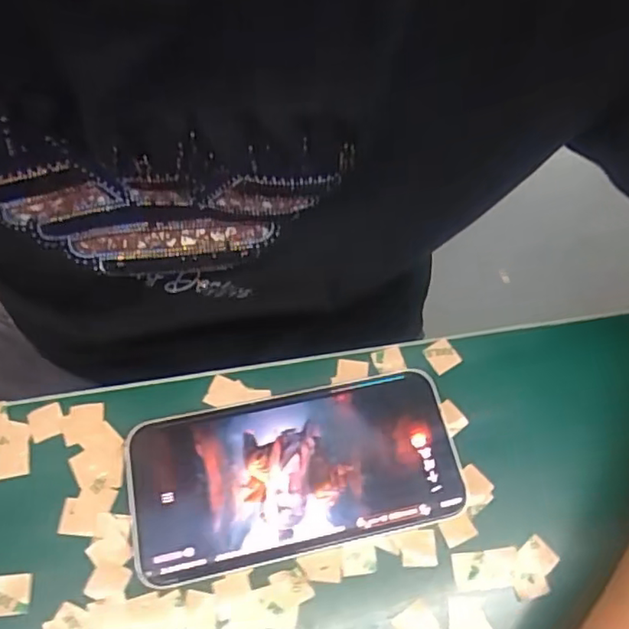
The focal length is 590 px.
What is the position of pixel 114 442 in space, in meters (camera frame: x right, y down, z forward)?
(-0.092, 0.059, 0.270)

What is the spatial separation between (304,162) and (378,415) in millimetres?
121

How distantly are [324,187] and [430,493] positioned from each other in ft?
0.466

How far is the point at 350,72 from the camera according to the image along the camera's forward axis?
0.201 metres

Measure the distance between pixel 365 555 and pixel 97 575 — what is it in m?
0.113

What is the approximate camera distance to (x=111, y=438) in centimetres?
27.1

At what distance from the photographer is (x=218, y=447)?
0.266 meters

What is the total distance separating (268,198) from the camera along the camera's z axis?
264 millimetres

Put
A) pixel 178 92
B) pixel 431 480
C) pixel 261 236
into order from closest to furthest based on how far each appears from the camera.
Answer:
pixel 178 92, pixel 431 480, pixel 261 236

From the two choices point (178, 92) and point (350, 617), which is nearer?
point (178, 92)

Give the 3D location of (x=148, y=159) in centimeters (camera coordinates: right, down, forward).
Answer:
(-6.8, -6.3, 23.9)

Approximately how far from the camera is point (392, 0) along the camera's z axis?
182 mm

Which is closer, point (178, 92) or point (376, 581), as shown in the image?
point (178, 92)

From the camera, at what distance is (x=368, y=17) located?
18.6 centimetres

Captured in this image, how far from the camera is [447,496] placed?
261mm

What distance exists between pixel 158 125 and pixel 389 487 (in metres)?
0.179

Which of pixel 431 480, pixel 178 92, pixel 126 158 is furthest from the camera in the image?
pixel 431 480

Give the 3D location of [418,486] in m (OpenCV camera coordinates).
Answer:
(0.047, 0.077, 0.263)

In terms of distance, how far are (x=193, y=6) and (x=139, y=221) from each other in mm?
130

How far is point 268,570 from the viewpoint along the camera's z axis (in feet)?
0.822

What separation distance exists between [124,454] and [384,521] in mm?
120

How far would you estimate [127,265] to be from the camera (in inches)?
11.64
